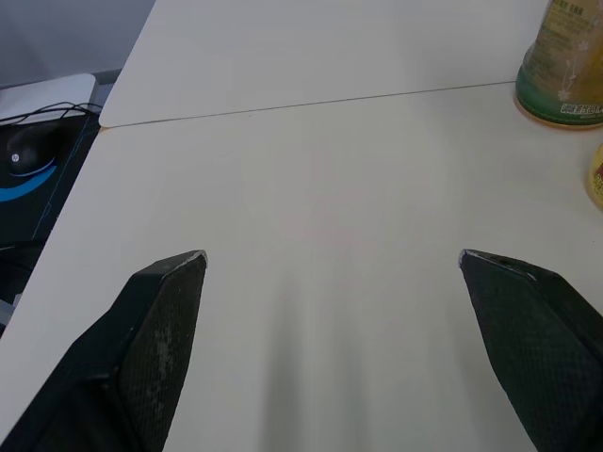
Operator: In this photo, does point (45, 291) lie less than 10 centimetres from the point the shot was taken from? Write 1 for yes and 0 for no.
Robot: 0
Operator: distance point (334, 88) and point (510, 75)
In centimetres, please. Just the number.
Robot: 11.9
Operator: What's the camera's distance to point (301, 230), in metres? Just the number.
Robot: 0.199
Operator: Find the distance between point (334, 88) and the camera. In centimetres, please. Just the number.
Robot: 26.7
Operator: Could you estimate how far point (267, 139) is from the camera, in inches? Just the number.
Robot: 9.7
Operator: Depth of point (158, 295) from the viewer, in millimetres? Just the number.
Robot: 69
